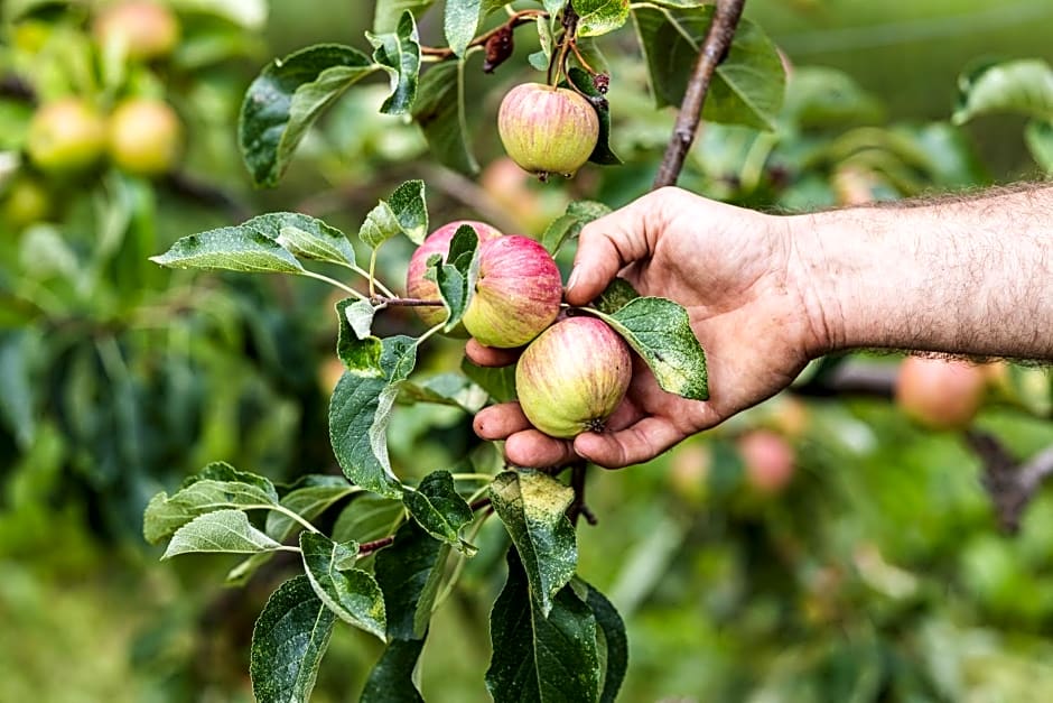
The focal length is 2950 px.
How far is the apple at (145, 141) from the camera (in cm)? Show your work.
Endpoints: (145, 97), (145, 175)
Physical span ≈ 5.4 cm
Span in pixels = 175 - 97 = 78 px
Depth = focal length × physical span / span in pixels = 2950 × 5.4 / 78 = 204.2 cm
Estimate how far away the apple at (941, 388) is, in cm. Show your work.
Endpoints: (895, 388), (986, 388)
Physical span ≈ 6.1 cm
Span in pixels = 986 - 895 = 91 px
Depth = focal length × physical span / span in pixels = 2950 × 6.1 / 91 = 197.7 cm
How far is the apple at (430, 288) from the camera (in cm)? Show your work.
Endpoints: (488, 224), (424, 323)
Physical span ≈ 5.4 cm
Span in pixels = √((488 - 424)² + (323 - 224)²) = 118 px
Depth = focal length × physical span / span in pixels = 2950 × 5.4 / 118 = 135.0 cm
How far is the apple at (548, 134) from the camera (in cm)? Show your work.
Endpoints: (497, 129), (599, 129)
Physical span ≈ 4.6 cm
Span in pixels = 599 - 497 = 102 px
Depth = focal length × physical span / span in pixels = 2950 × 4.6 / 102 = 133.0 cm
